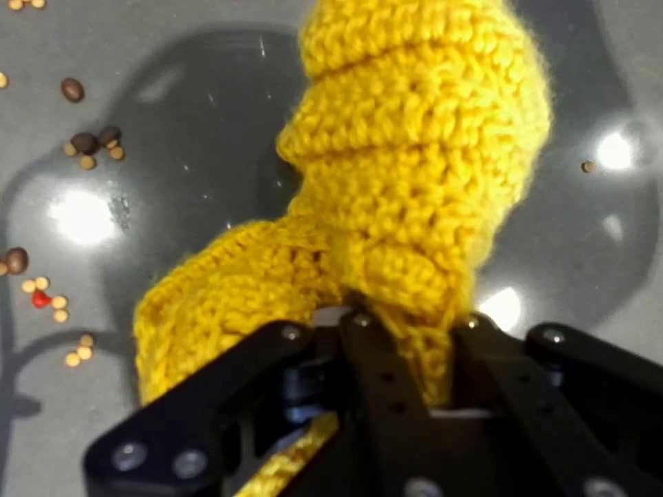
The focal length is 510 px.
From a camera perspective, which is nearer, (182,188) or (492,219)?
(492,219)

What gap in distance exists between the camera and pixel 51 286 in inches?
8.20

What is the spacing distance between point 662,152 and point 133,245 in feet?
0.80

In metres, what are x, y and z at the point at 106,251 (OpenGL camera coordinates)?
(-0.097, -0.001, -0.212)

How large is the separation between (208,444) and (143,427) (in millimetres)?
12

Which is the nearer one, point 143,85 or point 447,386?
point 447,386

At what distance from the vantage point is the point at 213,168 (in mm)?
220

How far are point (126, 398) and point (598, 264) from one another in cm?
21.6

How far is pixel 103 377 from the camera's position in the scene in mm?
209

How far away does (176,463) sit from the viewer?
81 mm

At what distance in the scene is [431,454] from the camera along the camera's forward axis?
0.247ft

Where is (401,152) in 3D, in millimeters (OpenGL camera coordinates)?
(17, 24, -127)

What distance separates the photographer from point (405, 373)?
0.10 m

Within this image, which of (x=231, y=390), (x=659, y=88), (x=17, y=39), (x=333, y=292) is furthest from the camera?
(x=659, y=88)

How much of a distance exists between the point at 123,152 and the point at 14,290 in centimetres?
7.4

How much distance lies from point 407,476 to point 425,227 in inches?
2.62

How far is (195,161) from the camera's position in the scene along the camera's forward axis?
21.9 cm

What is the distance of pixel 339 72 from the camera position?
13.9 centimetres

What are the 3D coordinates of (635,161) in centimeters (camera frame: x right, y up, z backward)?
(13.9, 4.0, -24.3)

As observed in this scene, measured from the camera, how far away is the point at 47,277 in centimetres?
20.8

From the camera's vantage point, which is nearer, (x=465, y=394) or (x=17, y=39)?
(x=465, y=394)

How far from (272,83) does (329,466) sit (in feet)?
0.60

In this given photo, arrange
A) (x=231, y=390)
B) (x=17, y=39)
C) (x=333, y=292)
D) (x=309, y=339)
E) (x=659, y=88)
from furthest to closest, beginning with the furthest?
1. (x=659, y=88)
2. (x=17, y=39)
3. (x=333, y=292)
4. (x=309, y=339)
5. (x=231, y=390)
